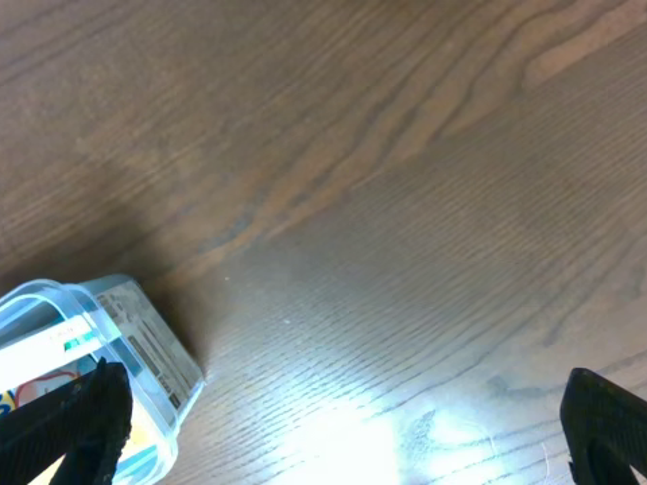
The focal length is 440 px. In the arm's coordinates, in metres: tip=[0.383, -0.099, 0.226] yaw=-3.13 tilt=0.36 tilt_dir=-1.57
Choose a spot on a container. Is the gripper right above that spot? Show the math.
Container: at (101, 307)
Spot straight below the gripper: (345, 266)
Offset right in the image ≈ -0.150 m
Offset up in the image ≈ -0.018 m
Image right, in the arm's axes = (cos(yaw), sin(yaw)) = (cos(-3.13), sin(-3.13)) = (-1.000, -0.012)
Image up, in the arm's axes = (-sin(yaw), cos(yaw)) = (0.012, -1.000)
Move = offset right * image right + offset up * image up = -0.150 * (-1.000, -0.012) + (-0.018) * (0.012, -1.000) = (0.150, 0.020) m
New position = tip + move = (0.383, -0.099) + (0.150, 0.020) = (0.533, -0.079) m
Distance to move = sqrt(0.150^2 + 0.020^2) = 0.151 m
Lined up (within 0.02 m)? 0.151 >= 0.02, so no
